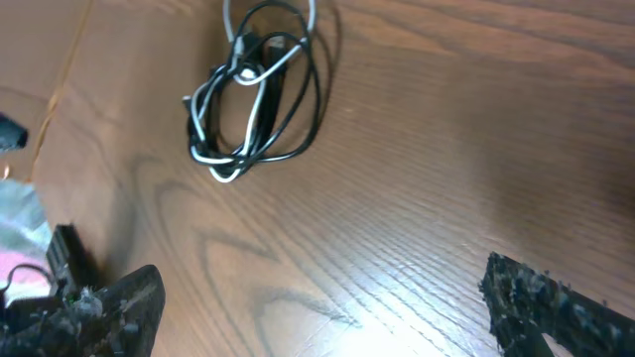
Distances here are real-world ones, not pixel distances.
From the spot at (337, 127) to the spot at (188, 246) it is 20.2 centimeters.
The vector from the spot at (117, 252) to the spot at (553, 165) has a length of 47.0 centimeters.
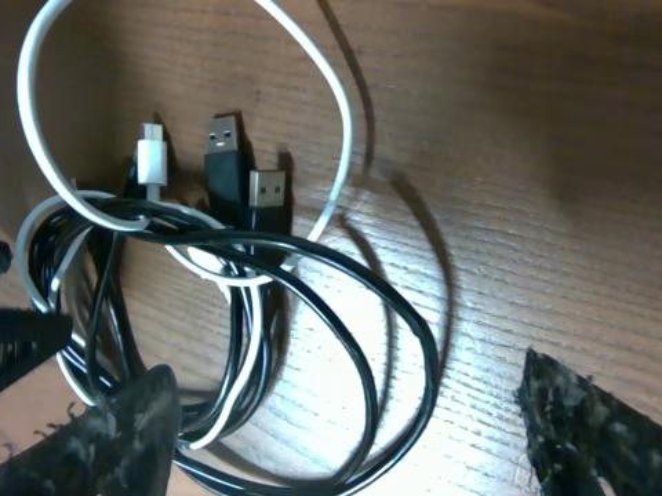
From the spot at (268, 119) to the spot at (320, 320) it is 7.5 centimeters.
The vector from the spot at (217, 398) to the spot at (65, 393) has a length of 10.4 centimeters.
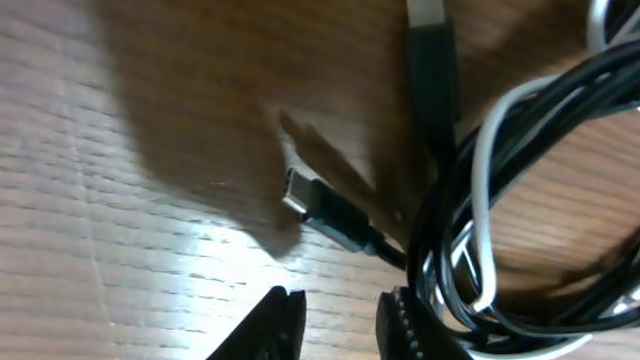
From the spot at (403, 164) to the spot at (538, 333) it is 7.5 centimeters.
The vector from the spot at (332, 176) to the spot at (553, 285) has a length of 10.0 centimeters.
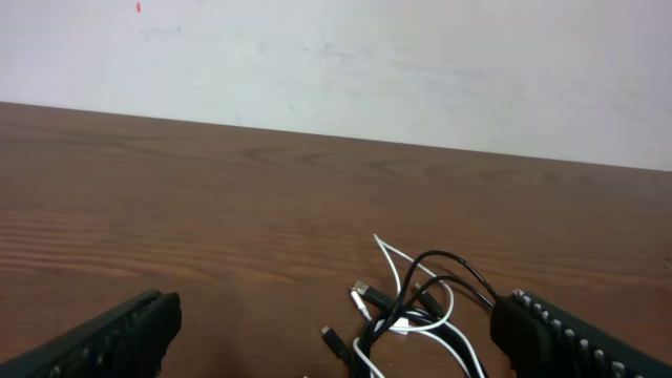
From the spot at (41, 234) to the spot at (176, 50) it is 31.6 centimeters.
The vector from the spot at (426, 182) to the spot at (353, 156) has a length of 12.1 centimeters.
